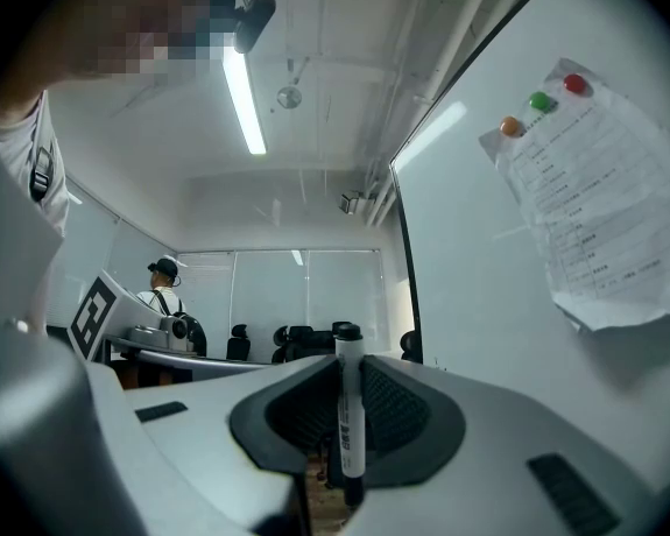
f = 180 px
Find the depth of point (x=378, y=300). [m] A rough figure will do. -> 2.55 m.
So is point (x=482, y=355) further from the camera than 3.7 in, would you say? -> yes
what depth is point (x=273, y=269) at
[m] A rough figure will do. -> Somewhere near 2.59 m.
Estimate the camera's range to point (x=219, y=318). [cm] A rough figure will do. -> Estimated at 236 cm.
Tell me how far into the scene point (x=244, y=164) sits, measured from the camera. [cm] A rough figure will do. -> Looks like 256 cm.
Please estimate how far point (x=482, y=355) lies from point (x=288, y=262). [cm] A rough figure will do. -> Roughly 262 cm.
